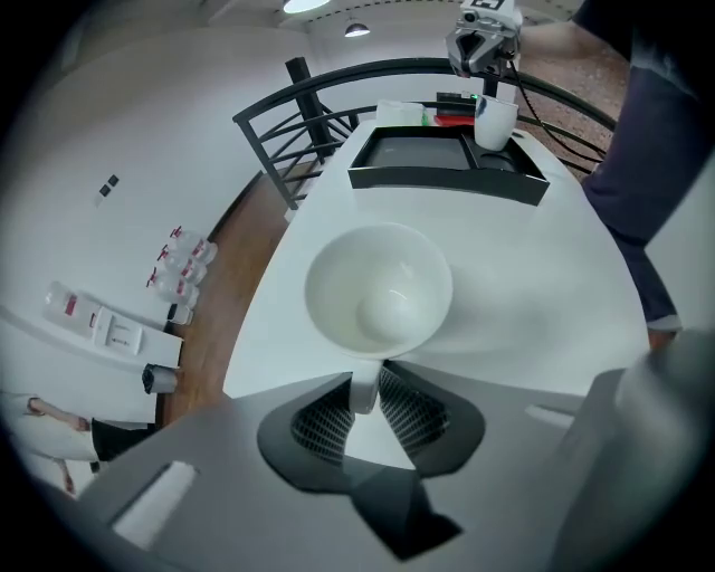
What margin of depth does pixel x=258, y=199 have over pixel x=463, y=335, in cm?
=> 161.5 centimeters
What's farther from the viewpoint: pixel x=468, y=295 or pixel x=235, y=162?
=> pixel x=235, y=162
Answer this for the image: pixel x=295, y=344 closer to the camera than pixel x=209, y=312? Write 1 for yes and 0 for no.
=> 1
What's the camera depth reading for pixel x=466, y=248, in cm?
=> 14.8 centimeters
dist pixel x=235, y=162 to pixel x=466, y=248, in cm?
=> 264.6 centimeters
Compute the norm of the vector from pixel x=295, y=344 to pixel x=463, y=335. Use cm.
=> 13.7 centimeters
